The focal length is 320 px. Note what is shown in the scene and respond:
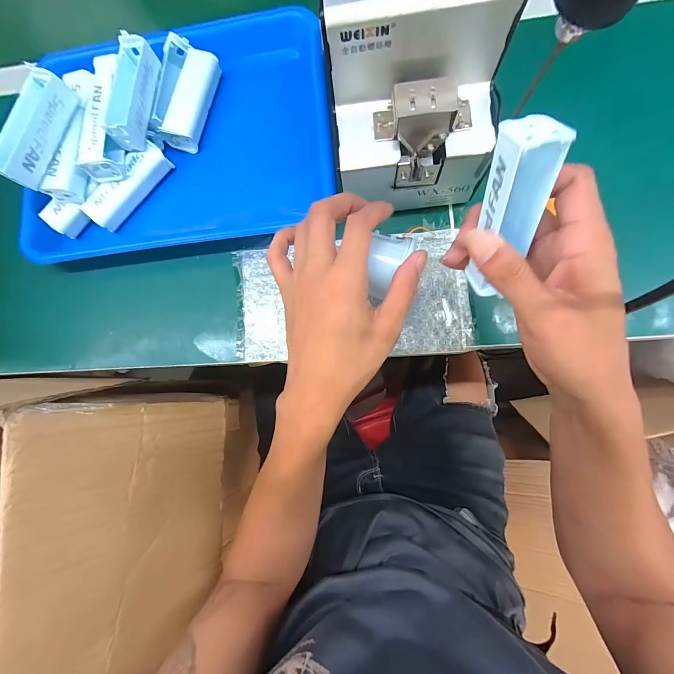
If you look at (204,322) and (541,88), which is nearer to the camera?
(204,322)

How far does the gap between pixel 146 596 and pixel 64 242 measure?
35.9 cm

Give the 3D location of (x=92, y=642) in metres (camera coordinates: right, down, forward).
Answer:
(-0.183, 0.228, 0.236)

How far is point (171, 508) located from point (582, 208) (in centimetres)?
39.2

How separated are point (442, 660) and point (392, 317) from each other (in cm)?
25.8

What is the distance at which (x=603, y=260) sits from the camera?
0.173 meters

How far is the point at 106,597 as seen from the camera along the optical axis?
24.7cm

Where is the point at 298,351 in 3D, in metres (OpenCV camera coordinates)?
(-0.028, 0.010, 0.228)

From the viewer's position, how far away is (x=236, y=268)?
0.332m

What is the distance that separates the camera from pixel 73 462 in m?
0.244

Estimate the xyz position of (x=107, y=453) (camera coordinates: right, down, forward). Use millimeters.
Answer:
(-189, 96, 261)

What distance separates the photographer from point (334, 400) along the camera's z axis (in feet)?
0.718

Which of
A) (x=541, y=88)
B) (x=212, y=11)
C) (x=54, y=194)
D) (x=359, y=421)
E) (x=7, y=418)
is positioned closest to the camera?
(x=7, y=418)

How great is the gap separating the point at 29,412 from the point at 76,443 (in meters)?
0.038

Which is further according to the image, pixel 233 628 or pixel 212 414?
pixel 212 414

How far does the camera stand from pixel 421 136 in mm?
250

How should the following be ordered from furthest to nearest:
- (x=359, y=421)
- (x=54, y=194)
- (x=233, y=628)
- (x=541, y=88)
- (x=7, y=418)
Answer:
(x=359, y=421), (x=541, y=88), (x=54, y=194), (x=233, y=628), (x=7, y=418)

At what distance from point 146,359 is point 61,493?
13.3 cm

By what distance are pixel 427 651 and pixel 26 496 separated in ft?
1.041

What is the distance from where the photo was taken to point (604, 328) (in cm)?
17.7

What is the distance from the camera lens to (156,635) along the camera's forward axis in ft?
0.873

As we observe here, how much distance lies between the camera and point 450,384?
0.514 m

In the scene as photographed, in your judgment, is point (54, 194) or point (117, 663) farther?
point (54, 194)
